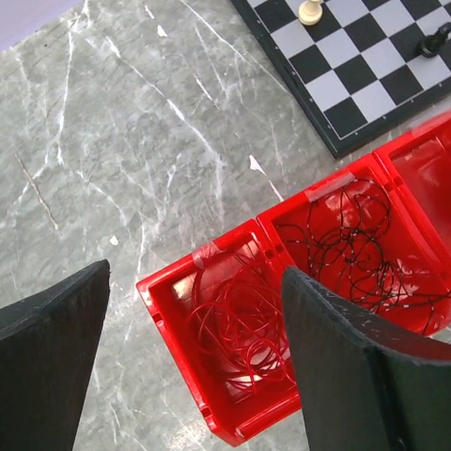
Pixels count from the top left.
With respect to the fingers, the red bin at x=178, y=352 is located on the left.
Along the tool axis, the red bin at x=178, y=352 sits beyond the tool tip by 35 mm.
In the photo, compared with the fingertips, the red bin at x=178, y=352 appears lower.
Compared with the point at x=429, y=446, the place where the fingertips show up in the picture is higher.
